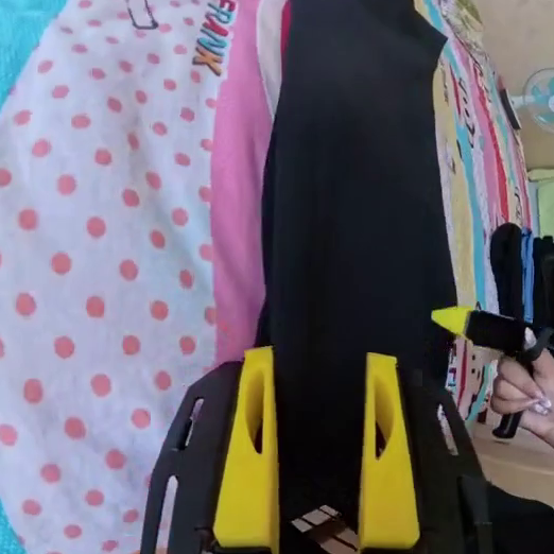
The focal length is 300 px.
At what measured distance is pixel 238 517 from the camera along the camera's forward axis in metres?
0.055

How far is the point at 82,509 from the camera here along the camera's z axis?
0.091m

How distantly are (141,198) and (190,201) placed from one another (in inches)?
1.09

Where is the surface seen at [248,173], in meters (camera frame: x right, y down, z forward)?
(-0.019, -0.066, 0.192)

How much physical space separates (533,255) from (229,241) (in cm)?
75.7

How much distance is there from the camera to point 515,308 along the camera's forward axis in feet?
1.753

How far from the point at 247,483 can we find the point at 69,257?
0.361ft

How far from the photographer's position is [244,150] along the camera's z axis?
19.4 centimetres

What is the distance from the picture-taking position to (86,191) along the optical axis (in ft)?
0.393

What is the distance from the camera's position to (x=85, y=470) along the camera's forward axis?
0.097 metres

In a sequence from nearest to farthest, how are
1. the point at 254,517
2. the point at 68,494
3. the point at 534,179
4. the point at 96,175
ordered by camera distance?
the point at 254,517 → the point at 68,494 → the point at 96,175 → the point at 534,179

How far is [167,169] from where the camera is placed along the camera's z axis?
0.158m

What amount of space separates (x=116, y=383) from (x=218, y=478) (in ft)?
0.238

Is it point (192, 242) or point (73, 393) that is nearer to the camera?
point (73, 393)

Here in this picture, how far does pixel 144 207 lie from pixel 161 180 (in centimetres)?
2.0

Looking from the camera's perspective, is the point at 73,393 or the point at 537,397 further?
the point at 537,397

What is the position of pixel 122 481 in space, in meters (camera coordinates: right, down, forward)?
(-0.075, 0.085, 0.106)

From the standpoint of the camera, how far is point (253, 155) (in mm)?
197

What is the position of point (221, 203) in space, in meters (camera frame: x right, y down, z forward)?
(-0.032, -0.043, 0.176)

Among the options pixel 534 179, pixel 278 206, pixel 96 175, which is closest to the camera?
pixel 96 175

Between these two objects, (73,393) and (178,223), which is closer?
(73,393)

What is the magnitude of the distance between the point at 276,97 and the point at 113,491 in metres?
0.270

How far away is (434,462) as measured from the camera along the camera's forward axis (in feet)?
0.204
